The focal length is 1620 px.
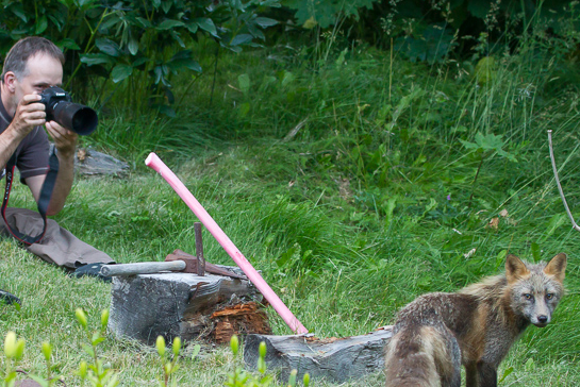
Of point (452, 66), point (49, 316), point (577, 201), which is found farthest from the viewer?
point (452, 66)

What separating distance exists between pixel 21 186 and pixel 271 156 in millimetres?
2273

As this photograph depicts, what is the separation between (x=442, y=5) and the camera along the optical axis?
16.5 metres

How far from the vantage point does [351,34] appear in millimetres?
17437

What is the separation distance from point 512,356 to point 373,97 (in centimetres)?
602

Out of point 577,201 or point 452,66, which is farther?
point 452,66

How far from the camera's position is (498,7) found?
15.8m

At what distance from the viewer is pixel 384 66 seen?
51.1 ft

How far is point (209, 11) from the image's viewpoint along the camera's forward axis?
1419 cm

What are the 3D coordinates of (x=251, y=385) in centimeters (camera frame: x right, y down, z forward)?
(-9, 46, 389)

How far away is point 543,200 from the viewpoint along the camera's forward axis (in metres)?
12.3

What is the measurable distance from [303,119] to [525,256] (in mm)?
3864

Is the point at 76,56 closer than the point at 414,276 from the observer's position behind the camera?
No

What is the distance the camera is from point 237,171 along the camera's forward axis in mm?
13525

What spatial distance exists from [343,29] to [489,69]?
2676mm

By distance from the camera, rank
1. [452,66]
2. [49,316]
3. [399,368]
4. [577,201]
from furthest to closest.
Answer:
[452,66] > [577,201] > [49,316] > [399,368]

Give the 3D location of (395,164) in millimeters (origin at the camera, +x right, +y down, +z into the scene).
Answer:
(859, -238, 13311)

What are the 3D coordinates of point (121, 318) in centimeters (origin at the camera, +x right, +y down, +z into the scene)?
(-87, 65, 832)

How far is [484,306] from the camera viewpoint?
7.24 metres

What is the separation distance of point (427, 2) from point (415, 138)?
3.47 metres

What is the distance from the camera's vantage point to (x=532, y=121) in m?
14.0

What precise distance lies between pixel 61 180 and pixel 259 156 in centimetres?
381

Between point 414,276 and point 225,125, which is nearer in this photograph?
point 414,276
